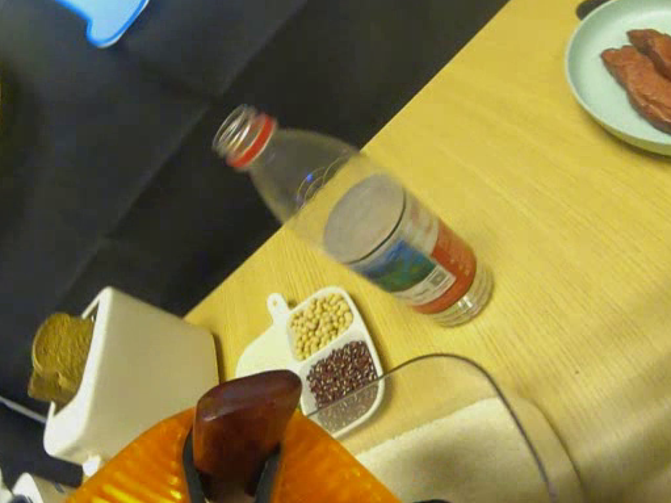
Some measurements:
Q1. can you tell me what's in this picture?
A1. a light wooden table with a clear plastic bottle, a white divided dish of beans, a white toaster with bread, a clear bin and a plate of meat, with an orange gripper at the bottom edge.

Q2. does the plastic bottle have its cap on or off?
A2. it's off

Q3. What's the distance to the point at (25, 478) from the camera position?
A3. 30.5 centimeters.

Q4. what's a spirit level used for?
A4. it's used to check whether a surface is perfectly horizontal or vertical.

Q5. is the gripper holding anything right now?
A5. there's a glossy dark reddish-brown thing at the orange gripper's fingers, but i can't tell for sure if it's being held or is part of the gripper.

